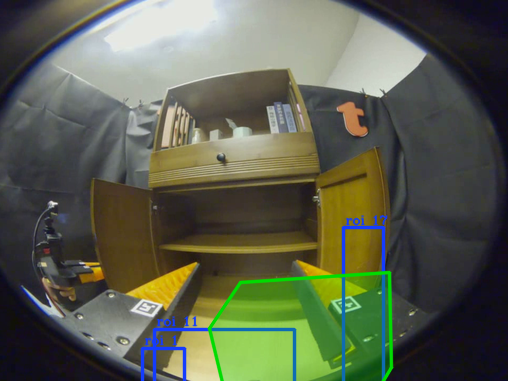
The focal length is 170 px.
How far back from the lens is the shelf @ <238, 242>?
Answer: 58.2 cm
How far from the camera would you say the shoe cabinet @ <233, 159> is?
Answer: 48.7 cm
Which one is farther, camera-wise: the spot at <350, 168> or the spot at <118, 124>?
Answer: the spot at <118, 124>
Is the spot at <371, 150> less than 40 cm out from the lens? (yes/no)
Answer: yes
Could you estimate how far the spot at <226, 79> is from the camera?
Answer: 62.9 cm
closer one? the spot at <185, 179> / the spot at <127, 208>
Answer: the spot at <127, 208>
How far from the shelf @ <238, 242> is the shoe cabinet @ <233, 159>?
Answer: 33.1 cm
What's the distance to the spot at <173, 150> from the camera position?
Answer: 51.9 cm
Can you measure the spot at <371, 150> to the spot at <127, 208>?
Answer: 57.9 cm
